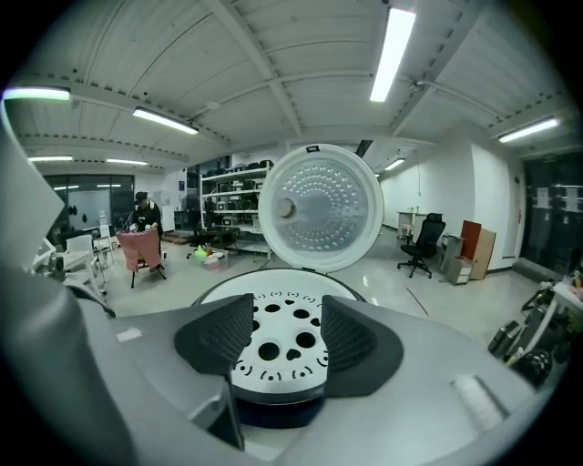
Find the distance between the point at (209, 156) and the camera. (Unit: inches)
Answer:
Approximately 138 inches.
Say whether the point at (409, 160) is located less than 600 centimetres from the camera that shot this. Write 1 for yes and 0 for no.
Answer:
1
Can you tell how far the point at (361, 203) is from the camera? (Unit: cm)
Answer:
It's about 24 centimetres away.
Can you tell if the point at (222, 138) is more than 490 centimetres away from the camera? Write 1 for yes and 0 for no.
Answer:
0
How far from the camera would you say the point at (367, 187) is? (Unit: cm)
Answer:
Roughly 23 centimetres.
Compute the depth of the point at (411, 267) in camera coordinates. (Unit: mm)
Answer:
2070 millimetres.
